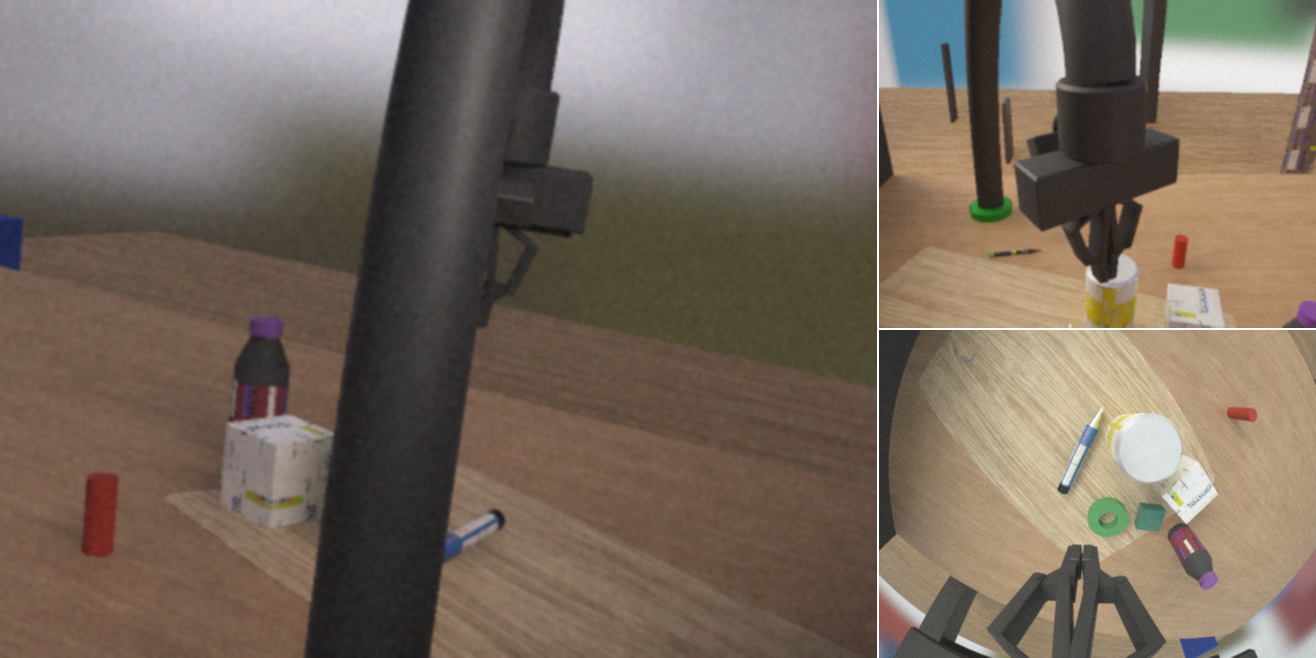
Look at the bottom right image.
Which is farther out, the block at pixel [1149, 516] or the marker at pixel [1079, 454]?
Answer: the block
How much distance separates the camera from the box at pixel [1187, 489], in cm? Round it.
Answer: 22 cm
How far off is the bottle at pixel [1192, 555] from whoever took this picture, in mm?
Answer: 255 mm
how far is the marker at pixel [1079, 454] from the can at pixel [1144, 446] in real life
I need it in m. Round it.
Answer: 0.12 m
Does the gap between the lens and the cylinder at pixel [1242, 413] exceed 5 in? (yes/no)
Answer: yes
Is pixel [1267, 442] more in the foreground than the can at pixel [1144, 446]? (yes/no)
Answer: no
